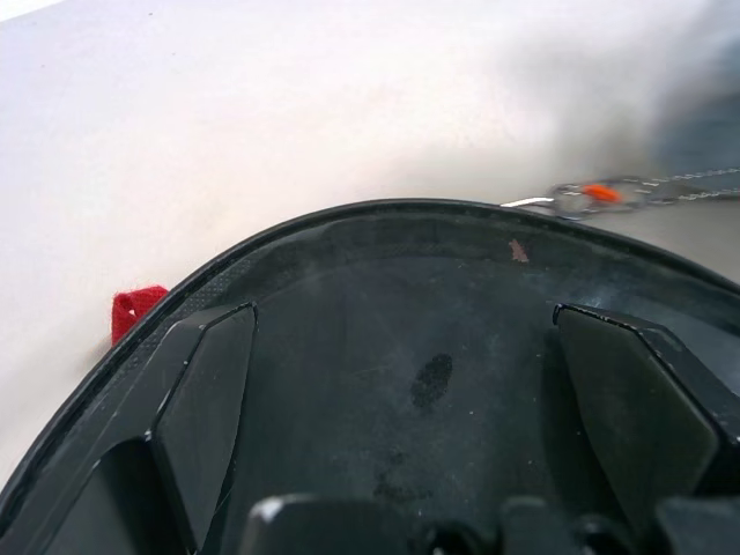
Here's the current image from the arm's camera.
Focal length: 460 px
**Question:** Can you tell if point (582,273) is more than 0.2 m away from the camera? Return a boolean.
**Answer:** False

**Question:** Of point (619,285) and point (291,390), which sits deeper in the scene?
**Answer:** Point (619,285).

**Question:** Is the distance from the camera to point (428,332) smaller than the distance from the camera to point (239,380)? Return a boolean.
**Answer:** False

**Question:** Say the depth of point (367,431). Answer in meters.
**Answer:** 0.097 m.

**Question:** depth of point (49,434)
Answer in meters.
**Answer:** 0.080 m.

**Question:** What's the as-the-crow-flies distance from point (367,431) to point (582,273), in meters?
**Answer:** 0.074 m.

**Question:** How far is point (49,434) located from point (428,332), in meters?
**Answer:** 0.080 m.

